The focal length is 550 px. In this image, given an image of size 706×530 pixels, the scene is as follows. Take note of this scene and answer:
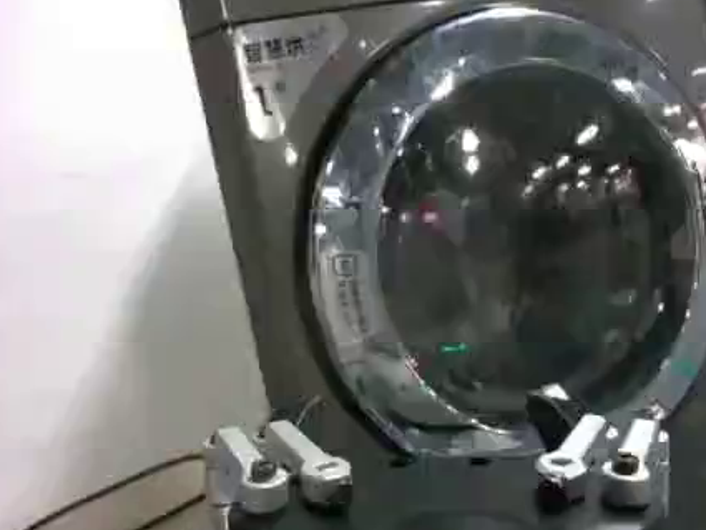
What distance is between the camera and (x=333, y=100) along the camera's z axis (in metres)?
0.605

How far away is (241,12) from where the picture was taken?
581 millimetres

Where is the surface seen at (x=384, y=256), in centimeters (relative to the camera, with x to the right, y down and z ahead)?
(3.9, -1.0, 64.9)

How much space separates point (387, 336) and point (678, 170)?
0.419 metres

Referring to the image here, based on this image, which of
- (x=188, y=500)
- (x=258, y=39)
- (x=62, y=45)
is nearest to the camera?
(x=258, y=39)

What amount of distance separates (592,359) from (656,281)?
0.432 ft

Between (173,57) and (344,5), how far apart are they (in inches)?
41.04

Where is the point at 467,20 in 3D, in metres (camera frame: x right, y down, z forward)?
(0.129, -0.273, 0.607)

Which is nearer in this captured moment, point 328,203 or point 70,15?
point 328,203

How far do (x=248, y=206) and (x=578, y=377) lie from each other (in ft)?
1.508

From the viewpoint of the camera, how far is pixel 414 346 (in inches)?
25.67

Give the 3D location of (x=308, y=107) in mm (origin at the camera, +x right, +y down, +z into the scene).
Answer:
(-47, -170, 600)

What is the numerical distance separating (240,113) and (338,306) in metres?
0.231

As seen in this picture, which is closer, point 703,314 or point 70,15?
point 703,314

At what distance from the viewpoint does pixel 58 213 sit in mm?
1418

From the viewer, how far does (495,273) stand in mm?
668

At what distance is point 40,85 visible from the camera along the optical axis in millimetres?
1405

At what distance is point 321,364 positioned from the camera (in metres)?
0.608

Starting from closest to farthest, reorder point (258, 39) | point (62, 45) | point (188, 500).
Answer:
1. point (258, 39)
2. point (188, 500)
3. point (62, 45)

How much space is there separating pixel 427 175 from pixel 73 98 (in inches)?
44.67

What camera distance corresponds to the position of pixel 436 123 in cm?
64.7

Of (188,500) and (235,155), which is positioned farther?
(188,500)

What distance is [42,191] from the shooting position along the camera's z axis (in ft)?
4.616
